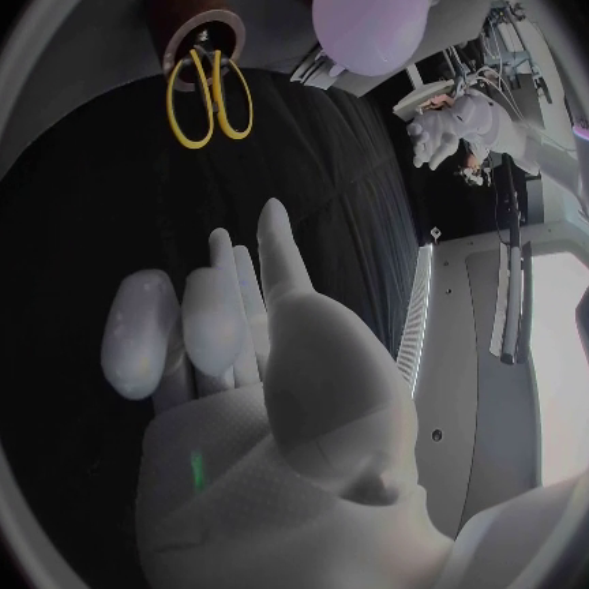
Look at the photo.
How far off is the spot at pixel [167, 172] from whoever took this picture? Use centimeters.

~39.8 cm

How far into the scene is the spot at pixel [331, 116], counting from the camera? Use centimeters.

~101.4 cm

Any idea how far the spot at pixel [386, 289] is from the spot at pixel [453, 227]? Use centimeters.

~198.6 cm

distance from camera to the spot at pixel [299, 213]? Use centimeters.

~75.8 cm

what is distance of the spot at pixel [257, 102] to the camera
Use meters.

~0.606 m

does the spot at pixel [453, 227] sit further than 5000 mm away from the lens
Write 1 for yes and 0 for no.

0

